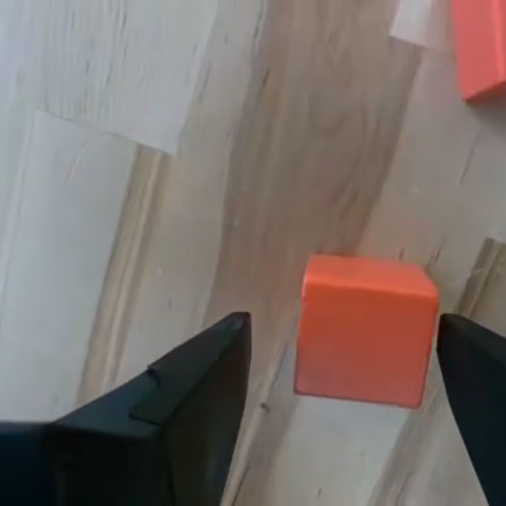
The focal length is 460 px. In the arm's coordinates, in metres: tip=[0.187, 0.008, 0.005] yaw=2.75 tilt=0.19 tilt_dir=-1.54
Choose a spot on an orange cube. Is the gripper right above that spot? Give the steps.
Orange cube: pixel (366, 328)
Going straight down, the gripper lands at: (352, 336)
Error right in the image ≈ 0.003 m
Error up in the image ≈ 0.005 m
Image right, in the arm's axes = (cos(yaw), sin(yaw)) = (cos(2.75), sin(2.75)) = (-0.924, 0.382)
Image up, in the arm's axes = (-sin(yaw), cos(yaw)) = (-0.382, -0.924)
Move = error right * image right + error up * image up = 0.003 * (-0.924, 0.382) + 0.005 * (-0.382, -0.924) = (-0.005, -0.003) m
Goal = tip + move = (0.187, 0.008) + (-0.005, -0.003) = (0.182, 0.005) m
Length of the move = sqrt((-0.005)^2 + (-0.003)^2) = 0.006 m
Lined up (within 0.02 m)? 0.006 < 0.02, so yes
